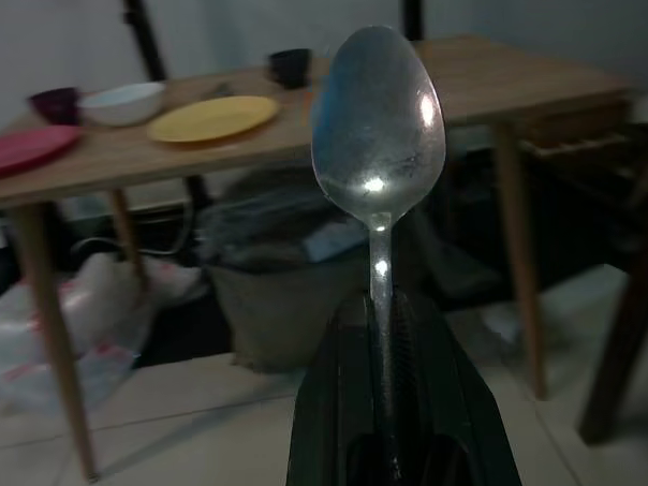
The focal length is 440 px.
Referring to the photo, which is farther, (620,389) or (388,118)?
(620,389)

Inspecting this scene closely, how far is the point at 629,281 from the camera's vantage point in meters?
0.66

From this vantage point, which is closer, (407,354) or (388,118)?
(407,354)

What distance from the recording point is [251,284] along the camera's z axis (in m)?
0.91

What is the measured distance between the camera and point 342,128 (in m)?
0.12

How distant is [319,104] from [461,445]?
0.10 metres

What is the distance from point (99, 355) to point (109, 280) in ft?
0.65

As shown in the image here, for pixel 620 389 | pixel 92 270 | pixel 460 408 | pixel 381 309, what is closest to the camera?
pixel 460 408

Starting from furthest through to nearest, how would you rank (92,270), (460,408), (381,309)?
(92,270), (381,309), (460,408)

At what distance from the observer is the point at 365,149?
0.12 metres

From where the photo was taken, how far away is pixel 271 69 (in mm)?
838

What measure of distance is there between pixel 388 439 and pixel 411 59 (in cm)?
9.9

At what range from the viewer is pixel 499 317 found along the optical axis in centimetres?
109.3

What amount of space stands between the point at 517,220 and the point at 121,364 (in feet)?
3.39

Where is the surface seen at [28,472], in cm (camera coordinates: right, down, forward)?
(-65.4, 50.8, 96.8)

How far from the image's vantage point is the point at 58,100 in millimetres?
813

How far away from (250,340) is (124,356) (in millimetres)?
394

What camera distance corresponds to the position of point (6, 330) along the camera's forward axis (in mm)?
1094

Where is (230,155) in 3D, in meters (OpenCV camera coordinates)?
(-0.124, -0.117, 0.578)

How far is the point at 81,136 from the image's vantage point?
0.78 metres

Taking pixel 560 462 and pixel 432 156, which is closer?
pixel 432 156

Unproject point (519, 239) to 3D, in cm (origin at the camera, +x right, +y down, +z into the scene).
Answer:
(35.7, -0.6, 78.4)

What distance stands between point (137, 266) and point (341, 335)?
1.30 meters
